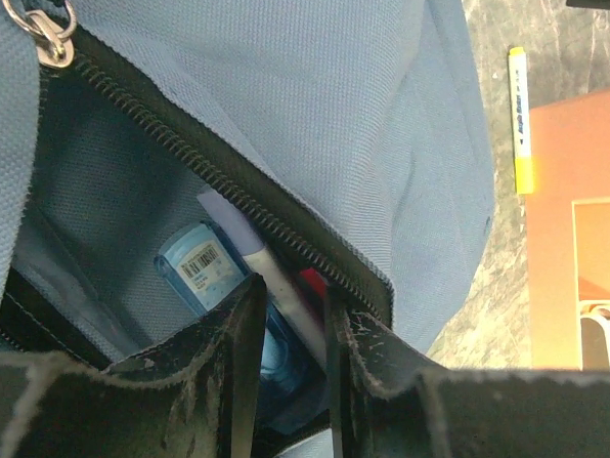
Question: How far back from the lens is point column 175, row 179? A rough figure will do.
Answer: roughly 17 centimetres

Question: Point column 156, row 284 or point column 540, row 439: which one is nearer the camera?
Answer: point column 540, row 439

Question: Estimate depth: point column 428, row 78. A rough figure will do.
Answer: roughly 22 centimetres

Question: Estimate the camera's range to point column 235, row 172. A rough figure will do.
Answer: roughly 11 centimetres

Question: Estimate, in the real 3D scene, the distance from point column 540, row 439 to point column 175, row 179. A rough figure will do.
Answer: roughly 16 centimetres

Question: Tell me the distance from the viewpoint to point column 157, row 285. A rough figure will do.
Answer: roughly 17 centimetres

